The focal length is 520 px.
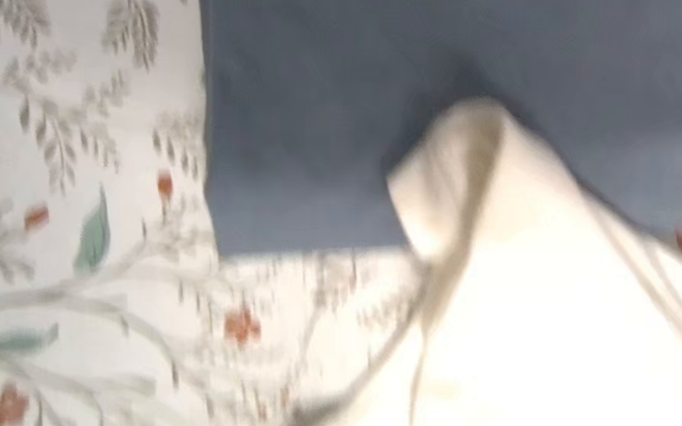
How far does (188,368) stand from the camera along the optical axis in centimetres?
22.6

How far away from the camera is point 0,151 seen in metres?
0.238

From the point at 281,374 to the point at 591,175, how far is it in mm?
147

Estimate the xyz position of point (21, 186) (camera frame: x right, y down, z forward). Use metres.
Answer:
(-0.127, -0.011, 0.236)

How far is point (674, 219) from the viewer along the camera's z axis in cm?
19.9

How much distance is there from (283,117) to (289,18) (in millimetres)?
38

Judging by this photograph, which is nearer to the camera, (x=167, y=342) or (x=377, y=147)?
(x=377, y=147)

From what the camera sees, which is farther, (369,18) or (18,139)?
(18,139)

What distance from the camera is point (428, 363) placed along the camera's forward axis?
218 millimetres

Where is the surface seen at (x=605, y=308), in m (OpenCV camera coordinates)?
(0.111, 0.037, 0.203)

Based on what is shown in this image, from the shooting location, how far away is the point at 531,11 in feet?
0.659

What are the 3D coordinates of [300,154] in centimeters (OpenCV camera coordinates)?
(-1.4, -2.1, 20.0)

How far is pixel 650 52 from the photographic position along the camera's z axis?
196 millimetres

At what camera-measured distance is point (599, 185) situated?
19.2 centimetres

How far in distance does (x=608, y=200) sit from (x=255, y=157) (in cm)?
13.9

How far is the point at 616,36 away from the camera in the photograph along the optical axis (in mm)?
198

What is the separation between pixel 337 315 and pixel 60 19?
16.8cm

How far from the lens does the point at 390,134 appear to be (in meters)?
0.198

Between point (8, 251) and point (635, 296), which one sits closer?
point (635, 296)

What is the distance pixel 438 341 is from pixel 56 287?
15.4 cm

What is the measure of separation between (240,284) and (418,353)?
7.9 centimetres
